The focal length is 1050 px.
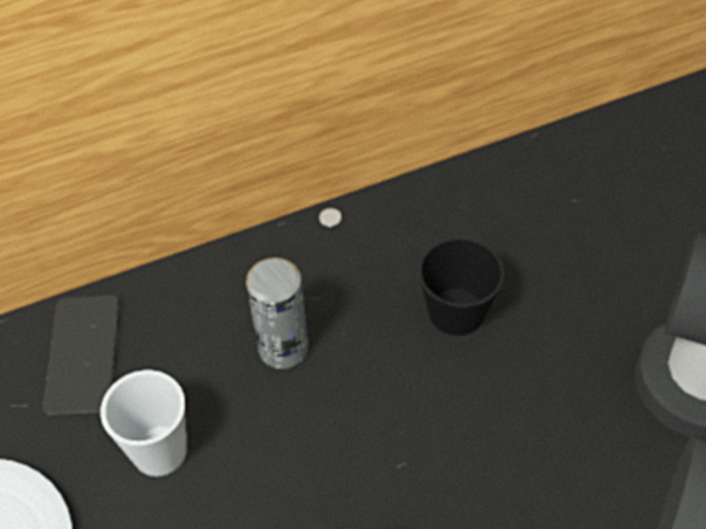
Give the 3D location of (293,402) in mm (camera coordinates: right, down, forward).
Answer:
(-62, 144, 1094)

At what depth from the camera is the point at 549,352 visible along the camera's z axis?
1.123 metres

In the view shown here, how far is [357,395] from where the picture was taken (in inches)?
43.20

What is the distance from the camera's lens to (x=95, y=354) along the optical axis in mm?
1124

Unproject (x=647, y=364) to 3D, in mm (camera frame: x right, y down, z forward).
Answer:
(295, 101, 1072)

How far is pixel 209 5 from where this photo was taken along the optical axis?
1.270m

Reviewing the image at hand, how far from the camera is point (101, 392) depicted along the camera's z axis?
109.6cm

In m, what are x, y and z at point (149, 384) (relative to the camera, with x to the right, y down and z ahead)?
(-0.200, 0.118, 1.023)

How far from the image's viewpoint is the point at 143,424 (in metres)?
1.062

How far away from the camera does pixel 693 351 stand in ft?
3.305

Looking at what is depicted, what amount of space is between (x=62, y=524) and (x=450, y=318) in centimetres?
44.0

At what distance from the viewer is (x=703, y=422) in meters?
1.035

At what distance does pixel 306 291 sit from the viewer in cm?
117.6
